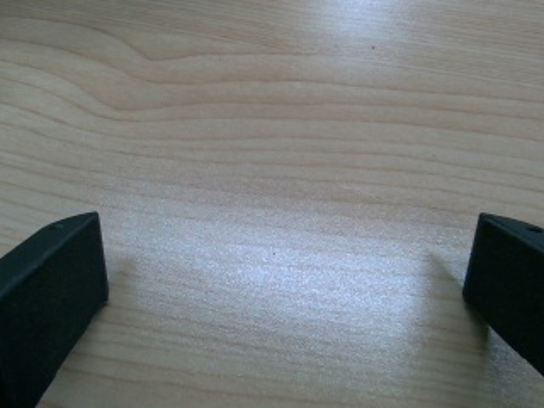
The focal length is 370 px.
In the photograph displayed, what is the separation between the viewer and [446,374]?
11.7 centimetres

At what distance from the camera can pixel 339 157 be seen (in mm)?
154

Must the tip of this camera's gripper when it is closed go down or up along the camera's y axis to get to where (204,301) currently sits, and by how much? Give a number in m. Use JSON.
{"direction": "down", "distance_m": 0.026}

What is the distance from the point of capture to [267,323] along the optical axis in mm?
121

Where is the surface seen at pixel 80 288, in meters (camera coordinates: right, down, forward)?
(-0.042, 0.018, 0.079)

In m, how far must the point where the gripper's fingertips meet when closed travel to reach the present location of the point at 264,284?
0.026

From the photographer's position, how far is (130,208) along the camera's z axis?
0.454ft

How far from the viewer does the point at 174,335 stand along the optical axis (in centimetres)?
11.8

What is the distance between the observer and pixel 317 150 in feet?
0.509

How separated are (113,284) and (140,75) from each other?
0.100 metres

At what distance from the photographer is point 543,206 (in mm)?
147

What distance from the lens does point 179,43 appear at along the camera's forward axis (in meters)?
0.182

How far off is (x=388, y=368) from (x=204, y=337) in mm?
58

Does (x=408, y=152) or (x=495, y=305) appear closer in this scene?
(x=495, y=305)

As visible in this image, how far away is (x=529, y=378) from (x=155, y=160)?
0.149m

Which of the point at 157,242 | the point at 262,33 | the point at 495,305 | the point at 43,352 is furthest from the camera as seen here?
the point at 262,33

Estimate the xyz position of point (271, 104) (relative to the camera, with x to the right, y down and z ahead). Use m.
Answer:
(-0.001, -0.044, 0.166)

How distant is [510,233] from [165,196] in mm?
110

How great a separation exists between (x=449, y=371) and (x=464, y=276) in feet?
0.109

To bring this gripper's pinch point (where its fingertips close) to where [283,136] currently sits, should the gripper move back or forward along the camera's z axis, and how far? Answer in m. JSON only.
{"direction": "forward", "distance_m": 0.045}

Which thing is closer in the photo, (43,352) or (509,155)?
(43,352)

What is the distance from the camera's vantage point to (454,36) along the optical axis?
0.631 ft

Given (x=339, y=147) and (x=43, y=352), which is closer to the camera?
(x=43, y=352)

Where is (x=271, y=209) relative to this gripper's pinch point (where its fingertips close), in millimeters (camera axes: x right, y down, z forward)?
(-3, -4, 28)

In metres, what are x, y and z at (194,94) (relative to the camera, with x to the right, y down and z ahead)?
(-0.035, -0.050, 0.167)

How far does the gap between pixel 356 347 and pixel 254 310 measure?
3.5 cm

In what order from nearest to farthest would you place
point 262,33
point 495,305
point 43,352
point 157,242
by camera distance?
point 43,352
point 495,305
point 157,242
point 262,33
